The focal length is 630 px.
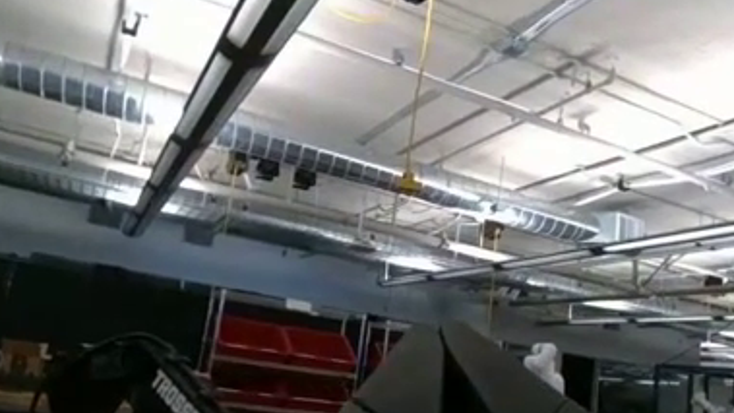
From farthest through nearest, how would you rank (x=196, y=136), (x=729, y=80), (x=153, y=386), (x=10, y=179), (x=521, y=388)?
(x=10, y=179) > (x=729, y=80) > (x=196, y=136) > (x=153, y=386) > (x=521, y=388)

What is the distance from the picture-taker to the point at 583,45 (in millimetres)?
3407

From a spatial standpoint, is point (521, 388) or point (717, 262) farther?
point (717, 262)

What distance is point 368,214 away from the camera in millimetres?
5414

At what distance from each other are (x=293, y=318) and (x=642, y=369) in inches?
128.90

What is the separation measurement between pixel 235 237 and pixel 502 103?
2.639 m

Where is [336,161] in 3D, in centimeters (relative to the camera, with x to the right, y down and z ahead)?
(-22.5, -31.7, 456.1)

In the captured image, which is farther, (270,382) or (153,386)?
(270,382)

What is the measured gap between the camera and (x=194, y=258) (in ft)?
17.013

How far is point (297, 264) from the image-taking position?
5453 mm

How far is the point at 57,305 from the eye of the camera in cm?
417.0

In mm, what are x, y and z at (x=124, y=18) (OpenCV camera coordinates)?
(-1352, -1044, 3530)

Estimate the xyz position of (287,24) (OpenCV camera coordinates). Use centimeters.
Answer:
(-26.3, -60.0, 209.6)

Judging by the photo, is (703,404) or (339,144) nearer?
(339,144)

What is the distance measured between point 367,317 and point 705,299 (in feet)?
9.742

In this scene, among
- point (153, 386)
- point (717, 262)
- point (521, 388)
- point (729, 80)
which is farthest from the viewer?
point (717, 262)

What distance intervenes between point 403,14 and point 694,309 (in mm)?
3905

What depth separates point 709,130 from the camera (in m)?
3.979

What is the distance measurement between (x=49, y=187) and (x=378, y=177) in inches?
100.83

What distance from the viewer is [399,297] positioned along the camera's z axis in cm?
566.5

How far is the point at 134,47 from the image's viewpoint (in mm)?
3815

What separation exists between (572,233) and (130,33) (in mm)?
3645

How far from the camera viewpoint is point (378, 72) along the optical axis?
12.664ft
